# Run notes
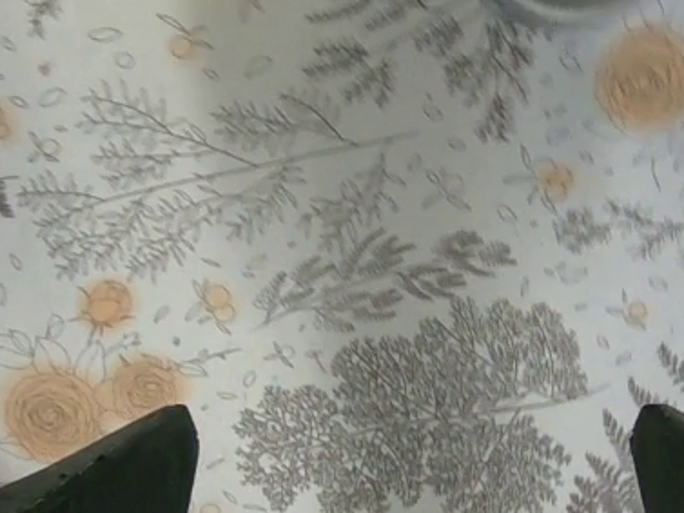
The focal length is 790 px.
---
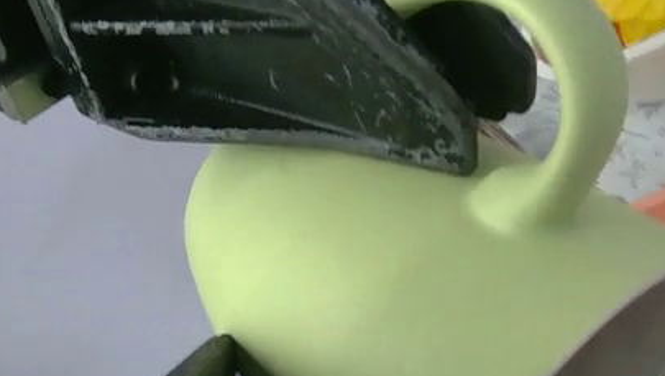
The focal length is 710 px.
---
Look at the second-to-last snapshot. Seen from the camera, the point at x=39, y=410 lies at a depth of three hundred forty millimetres.
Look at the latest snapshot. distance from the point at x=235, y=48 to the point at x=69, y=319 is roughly seven hundred three millimetres
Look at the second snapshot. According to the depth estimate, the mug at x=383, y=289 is one hundred twelve millimetres from the camera.
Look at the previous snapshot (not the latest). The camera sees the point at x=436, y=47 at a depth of three hundred seven millimetres.
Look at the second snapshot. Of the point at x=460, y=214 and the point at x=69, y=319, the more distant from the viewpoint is the point at x=69, y=319.
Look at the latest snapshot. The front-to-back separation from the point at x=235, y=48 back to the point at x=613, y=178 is three hundred thirty-seven millimetres.
